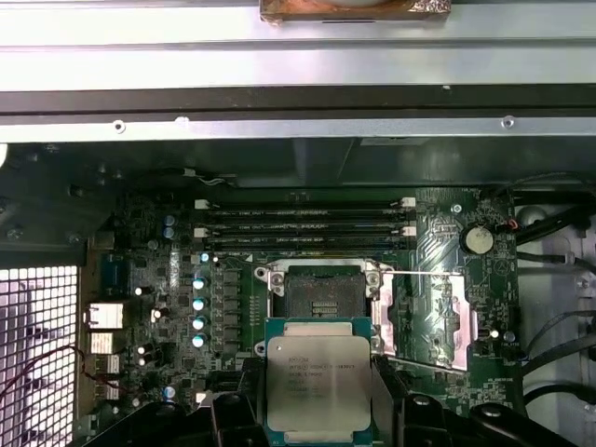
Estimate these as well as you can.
**Need depth of the spot at (538, 353) from the camera. Reply in plain English.**
The depth is 278 millimeters.

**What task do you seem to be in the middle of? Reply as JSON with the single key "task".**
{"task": "installing or removing a CPU at a motherboard socket"}

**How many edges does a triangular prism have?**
Nine edges

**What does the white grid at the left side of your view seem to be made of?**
Metal wire mesh

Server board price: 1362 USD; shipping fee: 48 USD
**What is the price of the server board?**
1362 USD

**what depth is the spot at (458, 124) at
Reply in plain English.**
Somewhere near 129 millimeters.

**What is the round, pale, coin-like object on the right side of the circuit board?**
It is a coin cell battery.

